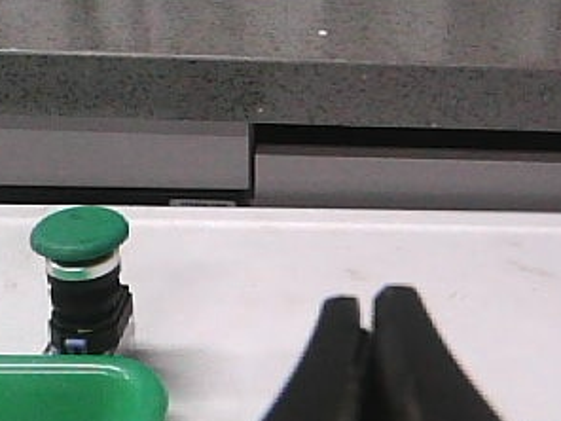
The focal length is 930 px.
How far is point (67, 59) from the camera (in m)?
0.52
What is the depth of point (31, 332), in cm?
44.8
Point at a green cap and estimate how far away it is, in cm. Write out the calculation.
Location: (76, 234)
Opposite edges: (31, 235), (127, 235)
Apparent size = 127 - 31 = 96 px
Actual size ≈ 3.8 cm
Depth = focal length * actual size / apparent size = 930 * 3.8 / 96 = 36.8 cm
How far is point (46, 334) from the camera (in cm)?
44.6
